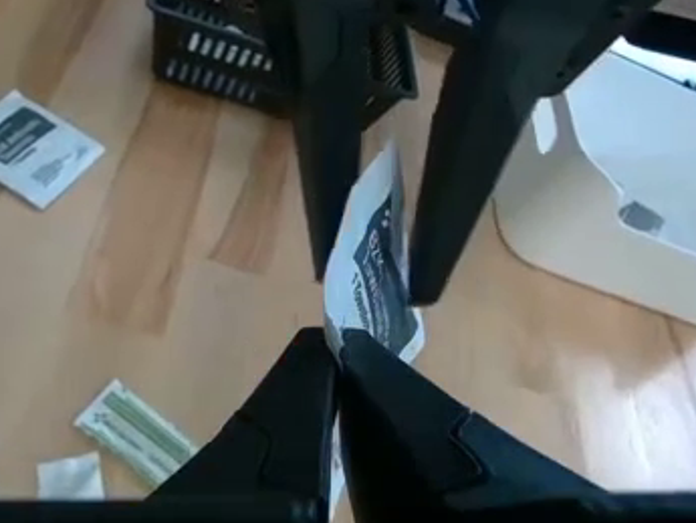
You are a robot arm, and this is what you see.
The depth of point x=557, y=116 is 38.0 cm.
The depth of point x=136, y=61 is 36.5 cm.
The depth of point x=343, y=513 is 26.8 cm.
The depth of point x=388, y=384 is 8.4 cm.
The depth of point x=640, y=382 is 39.4 cm.
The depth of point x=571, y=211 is 37.3 cm.
